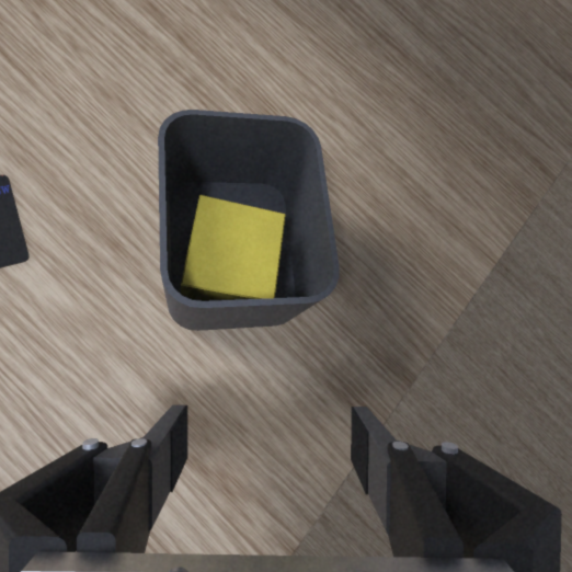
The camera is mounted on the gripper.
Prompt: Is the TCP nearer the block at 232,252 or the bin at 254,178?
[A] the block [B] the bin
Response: A

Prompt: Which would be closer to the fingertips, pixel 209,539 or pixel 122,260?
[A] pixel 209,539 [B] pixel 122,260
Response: A

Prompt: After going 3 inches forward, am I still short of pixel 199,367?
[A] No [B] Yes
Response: A

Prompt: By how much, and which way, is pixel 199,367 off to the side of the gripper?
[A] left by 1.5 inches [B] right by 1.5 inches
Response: A

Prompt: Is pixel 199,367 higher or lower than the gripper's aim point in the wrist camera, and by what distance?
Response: Up by 0.6 inches.

